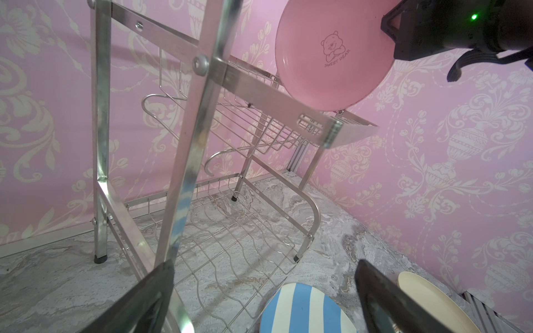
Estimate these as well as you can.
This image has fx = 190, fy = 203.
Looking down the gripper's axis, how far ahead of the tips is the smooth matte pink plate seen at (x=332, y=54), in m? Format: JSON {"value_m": 0.31}
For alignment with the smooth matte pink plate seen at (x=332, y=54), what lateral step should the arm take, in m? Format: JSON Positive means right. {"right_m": 0.12}
